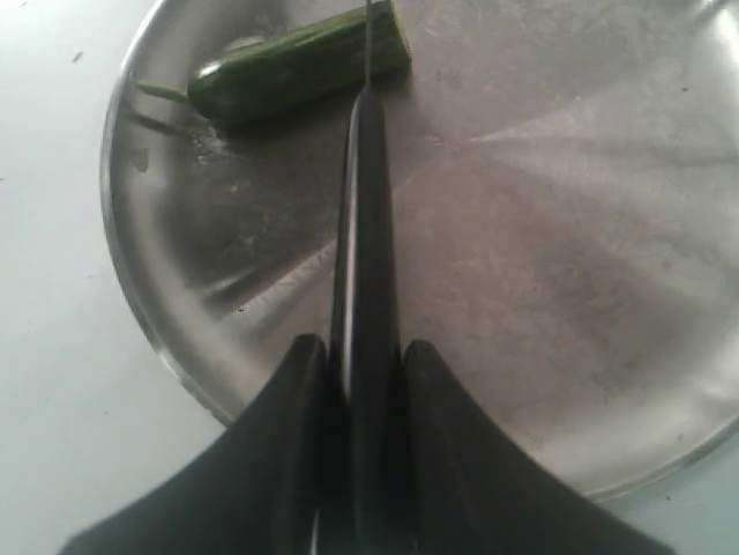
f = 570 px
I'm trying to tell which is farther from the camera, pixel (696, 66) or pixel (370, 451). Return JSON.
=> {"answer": "pixel (696, 66)"}
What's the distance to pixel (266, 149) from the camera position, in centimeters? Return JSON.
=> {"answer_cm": 22.0}
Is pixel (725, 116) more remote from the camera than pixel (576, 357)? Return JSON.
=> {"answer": true}
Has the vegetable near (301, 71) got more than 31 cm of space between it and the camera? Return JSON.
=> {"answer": false}
